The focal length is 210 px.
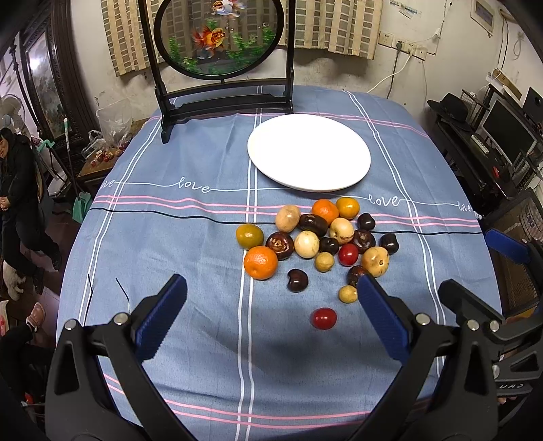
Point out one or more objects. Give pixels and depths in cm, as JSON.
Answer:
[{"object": "big orange", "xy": [260, 263], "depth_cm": 26.4}, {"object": "lone red fruit", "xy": [324, 318], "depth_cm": 23.3}, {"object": "empty white plate", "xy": [309, 152], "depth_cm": 43.2}, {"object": "black stand", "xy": [223, 85], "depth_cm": 44.6}]

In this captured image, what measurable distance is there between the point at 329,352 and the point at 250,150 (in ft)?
1.23

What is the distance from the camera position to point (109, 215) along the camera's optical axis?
1.110 feet

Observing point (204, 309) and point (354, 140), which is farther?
point (354, 140)

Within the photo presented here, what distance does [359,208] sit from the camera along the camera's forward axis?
330 millimetres

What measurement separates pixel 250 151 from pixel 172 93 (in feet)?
0.98

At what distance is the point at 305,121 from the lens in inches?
18.57

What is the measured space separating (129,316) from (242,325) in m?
0.21

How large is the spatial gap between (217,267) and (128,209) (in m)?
0.23

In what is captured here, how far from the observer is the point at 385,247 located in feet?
0.96

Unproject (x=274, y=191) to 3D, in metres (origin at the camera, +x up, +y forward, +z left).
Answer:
(0.043, 0.377, -0.006)

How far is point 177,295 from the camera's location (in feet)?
0.31

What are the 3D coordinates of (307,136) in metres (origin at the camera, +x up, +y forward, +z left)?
(0.183, 0.460, -0.086)

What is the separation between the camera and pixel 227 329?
242mm

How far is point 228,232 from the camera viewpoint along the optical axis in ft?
1.08

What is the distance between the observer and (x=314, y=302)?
26.6 centimetres

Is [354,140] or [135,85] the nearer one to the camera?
[354,140]
